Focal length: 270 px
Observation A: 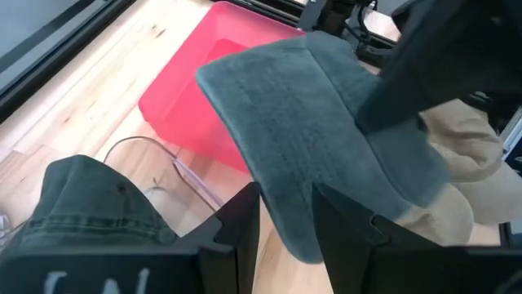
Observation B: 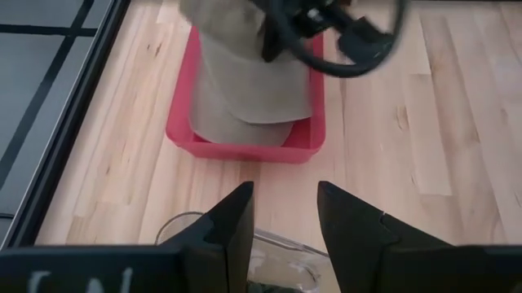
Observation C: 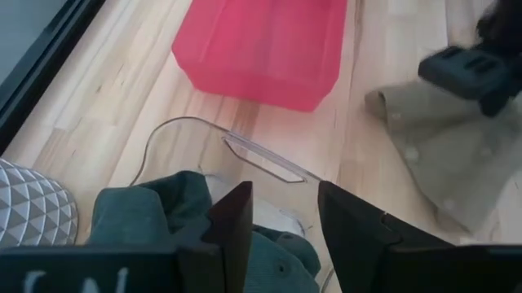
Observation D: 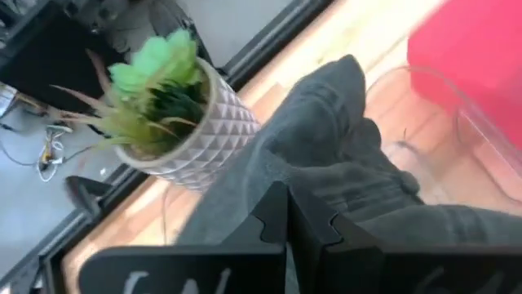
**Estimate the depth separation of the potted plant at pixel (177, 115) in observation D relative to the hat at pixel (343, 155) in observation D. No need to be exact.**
The gap is 72 mm.

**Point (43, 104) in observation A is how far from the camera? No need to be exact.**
The depth is 365 mm.

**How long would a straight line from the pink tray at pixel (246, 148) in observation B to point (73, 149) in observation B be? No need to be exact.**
Estimated: 256 mm.

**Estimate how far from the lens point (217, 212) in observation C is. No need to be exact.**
76 mm from the camera.

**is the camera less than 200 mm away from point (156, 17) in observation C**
no

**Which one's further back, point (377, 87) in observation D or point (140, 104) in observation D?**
The more distant is point (377, 87) in observation D.

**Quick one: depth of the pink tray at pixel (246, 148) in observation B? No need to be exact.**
It's about 317 mm away.

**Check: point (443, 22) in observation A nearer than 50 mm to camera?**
no

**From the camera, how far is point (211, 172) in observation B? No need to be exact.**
Depth: 351 mm.

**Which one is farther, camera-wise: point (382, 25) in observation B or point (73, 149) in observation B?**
Farther: point (382, 25) in observation B

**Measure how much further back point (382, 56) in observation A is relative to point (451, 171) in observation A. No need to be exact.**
137 mm, approximately.

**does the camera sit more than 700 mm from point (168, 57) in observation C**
no

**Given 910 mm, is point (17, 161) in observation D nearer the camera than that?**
no

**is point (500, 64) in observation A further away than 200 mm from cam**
no

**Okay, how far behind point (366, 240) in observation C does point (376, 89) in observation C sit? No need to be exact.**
That's about 294 mm.

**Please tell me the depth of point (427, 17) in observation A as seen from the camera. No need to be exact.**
Approximately 131 mm.

